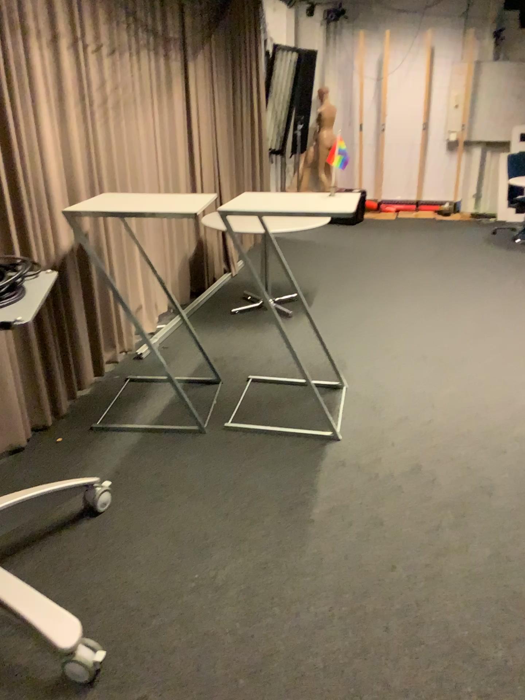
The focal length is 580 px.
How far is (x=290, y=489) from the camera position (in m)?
2.46

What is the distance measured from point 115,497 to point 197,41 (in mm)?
3624

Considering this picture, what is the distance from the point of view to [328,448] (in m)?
2.76

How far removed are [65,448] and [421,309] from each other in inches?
117

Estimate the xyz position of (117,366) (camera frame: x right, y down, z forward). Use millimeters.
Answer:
(-899, 151, 3623)

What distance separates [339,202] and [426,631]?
163 cm

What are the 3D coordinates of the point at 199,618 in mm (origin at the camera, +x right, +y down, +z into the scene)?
(-196, 875, 1840)

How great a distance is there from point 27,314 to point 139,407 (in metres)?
1.66

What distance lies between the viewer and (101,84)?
3.23 meters

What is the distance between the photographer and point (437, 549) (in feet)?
6.92

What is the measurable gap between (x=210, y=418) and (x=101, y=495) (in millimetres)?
834

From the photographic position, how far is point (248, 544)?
2.15m

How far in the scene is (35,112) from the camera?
8.73 feet

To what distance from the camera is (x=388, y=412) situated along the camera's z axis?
10.1 ft

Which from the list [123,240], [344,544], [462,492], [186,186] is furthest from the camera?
[186,186]

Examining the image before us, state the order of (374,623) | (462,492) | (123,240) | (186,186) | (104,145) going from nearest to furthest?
(374,623) < (462,492) < (104,145) < (123,240) < (186,186)

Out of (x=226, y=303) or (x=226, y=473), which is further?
(x=226, y=303)

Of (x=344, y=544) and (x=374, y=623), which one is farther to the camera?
(x=344, y=544)

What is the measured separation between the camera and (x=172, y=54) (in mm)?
4109

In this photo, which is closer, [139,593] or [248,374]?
[139,593]

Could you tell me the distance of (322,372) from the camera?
3557 millimetres

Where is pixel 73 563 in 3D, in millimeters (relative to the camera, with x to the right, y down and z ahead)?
(-672, 792, 2078)

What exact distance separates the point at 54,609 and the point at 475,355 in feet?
9.63
